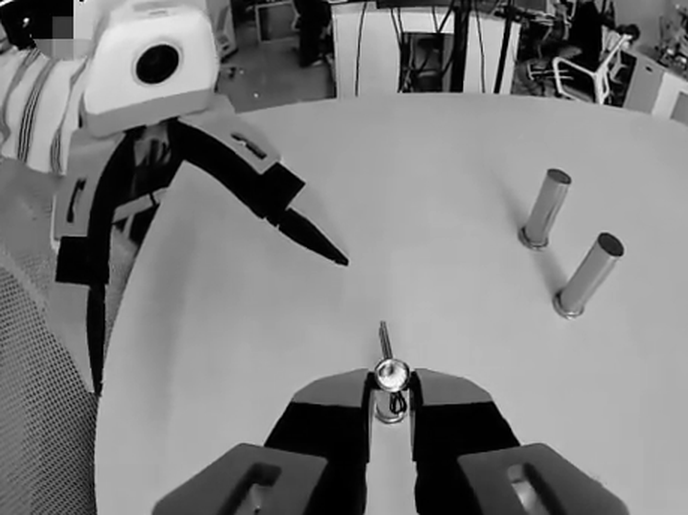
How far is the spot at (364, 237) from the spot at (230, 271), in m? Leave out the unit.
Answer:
0.106
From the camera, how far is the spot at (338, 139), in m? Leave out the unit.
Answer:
0.347
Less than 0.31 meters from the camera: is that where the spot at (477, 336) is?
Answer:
yes
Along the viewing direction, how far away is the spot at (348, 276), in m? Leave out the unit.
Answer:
0.219
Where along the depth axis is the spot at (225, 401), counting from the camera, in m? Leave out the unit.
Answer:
0.165
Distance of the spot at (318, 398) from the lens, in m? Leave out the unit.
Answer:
0.093
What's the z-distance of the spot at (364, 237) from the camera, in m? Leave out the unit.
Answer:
0.242
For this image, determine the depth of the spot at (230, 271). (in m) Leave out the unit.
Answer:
0.230
